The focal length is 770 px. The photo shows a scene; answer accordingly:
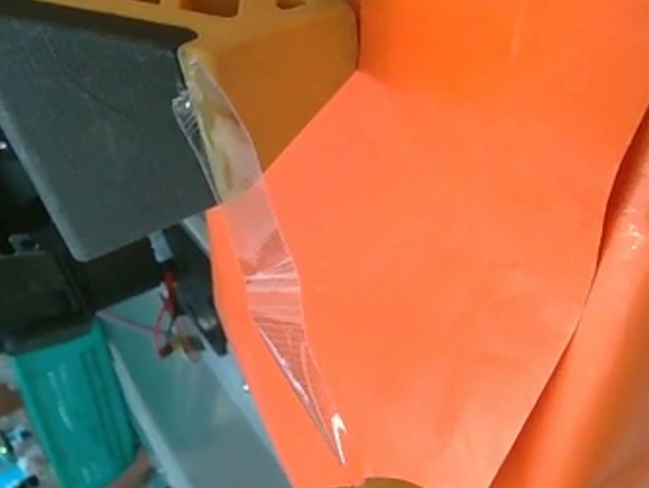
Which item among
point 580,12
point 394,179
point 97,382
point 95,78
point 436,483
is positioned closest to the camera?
point 580,12

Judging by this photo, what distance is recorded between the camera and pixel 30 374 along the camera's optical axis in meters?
0.89

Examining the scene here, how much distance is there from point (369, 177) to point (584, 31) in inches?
2.56

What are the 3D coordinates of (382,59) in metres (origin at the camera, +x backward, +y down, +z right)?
(-0.140, -0.034, 0.011)

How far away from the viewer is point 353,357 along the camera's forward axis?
19.0 centimetres

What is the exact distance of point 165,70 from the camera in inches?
4.91

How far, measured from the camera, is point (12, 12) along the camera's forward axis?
119 millimetres

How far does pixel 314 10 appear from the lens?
13.5 cm

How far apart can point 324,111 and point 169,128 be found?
43 mm

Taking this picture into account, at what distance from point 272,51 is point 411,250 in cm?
4.8

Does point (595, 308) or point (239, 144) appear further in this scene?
point (239, 144)

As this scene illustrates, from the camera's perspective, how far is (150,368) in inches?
31.58

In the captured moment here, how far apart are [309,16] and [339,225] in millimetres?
55

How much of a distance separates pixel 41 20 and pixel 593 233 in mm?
89

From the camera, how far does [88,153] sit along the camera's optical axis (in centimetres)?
13.7

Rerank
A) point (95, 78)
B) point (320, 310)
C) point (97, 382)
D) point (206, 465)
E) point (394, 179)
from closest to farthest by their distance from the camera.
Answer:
point (95, 78), point (394, 179), point (320, 310), point (206, 465), point (97, 382)

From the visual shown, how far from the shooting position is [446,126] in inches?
5.12

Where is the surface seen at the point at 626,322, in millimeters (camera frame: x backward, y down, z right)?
(-113, 12, 46)

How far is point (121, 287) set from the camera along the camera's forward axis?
53.5 cm

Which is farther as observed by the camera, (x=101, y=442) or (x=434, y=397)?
(x=101, y=442)

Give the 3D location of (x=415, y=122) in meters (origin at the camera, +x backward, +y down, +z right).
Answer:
(-0.137, -0.022, 0.017)

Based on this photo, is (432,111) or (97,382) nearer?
(432,111)
